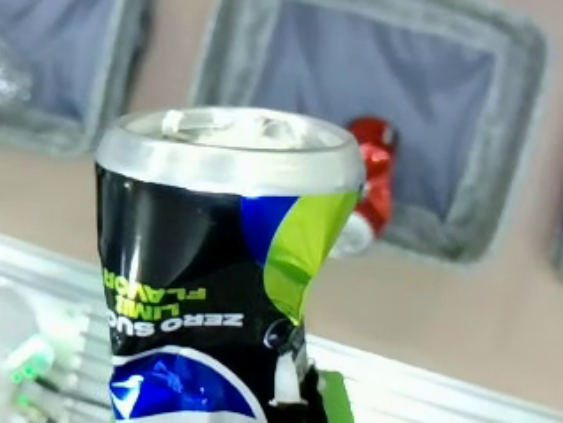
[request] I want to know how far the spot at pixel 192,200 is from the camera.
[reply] 102mm
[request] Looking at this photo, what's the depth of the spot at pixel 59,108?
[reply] 640mm
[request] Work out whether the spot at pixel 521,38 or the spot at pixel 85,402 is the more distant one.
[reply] The spot at pixel 85,402
